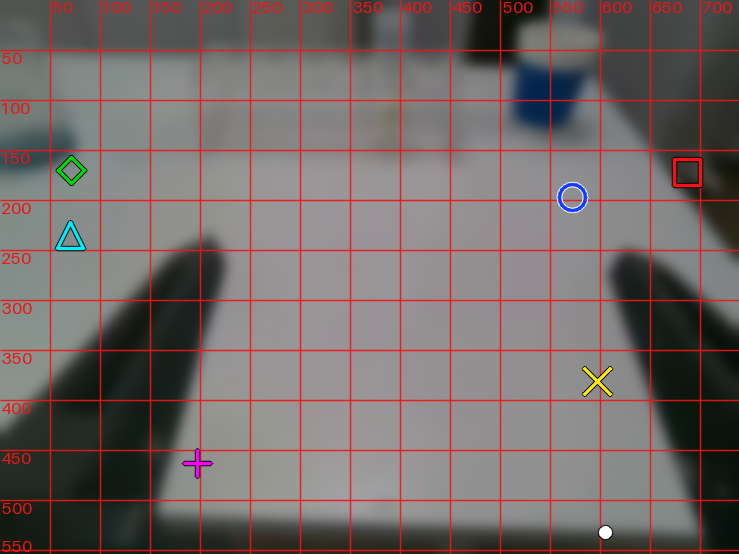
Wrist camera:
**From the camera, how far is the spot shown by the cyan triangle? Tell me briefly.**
386 millimeters.

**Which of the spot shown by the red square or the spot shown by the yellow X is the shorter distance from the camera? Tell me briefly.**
The spot shown by the yellow X, it seems.

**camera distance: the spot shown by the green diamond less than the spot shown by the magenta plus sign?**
no

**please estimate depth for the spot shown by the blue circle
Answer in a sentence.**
That's 433 millimeters.

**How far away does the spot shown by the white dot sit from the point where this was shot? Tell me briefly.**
Estimated at 229 millimeters.

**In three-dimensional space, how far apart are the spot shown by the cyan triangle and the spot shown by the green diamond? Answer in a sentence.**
The distance is about 102 millimeters.

